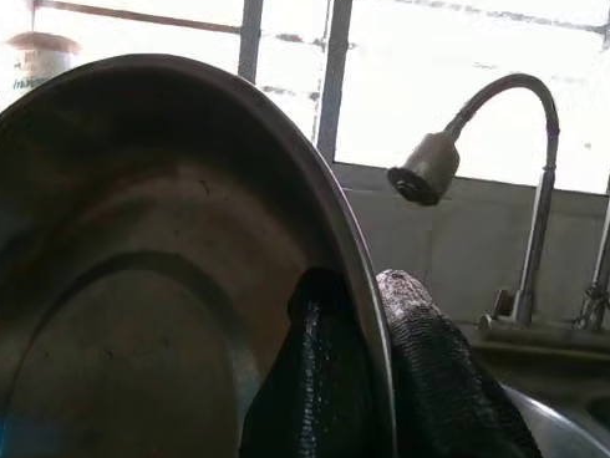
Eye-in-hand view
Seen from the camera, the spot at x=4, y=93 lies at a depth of 0.778 m.
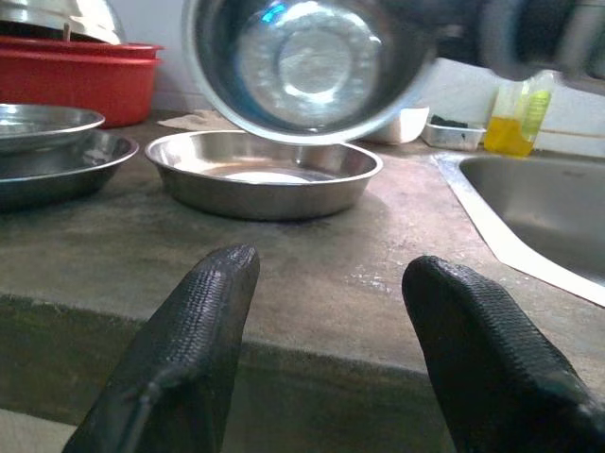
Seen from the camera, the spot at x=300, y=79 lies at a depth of 0.221 m.
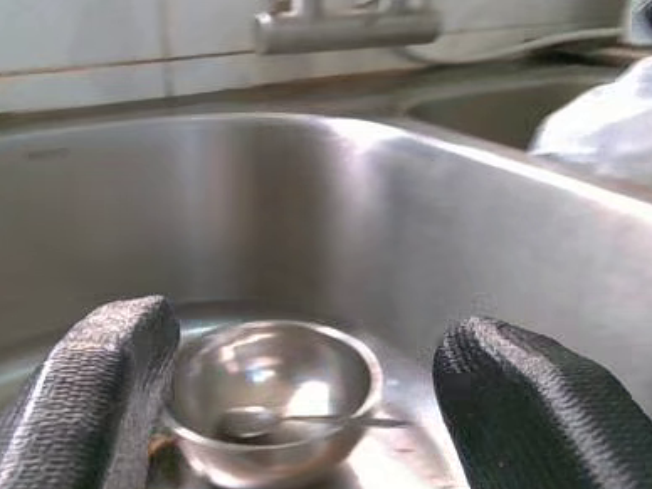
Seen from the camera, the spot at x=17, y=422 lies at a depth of 0.062 m.
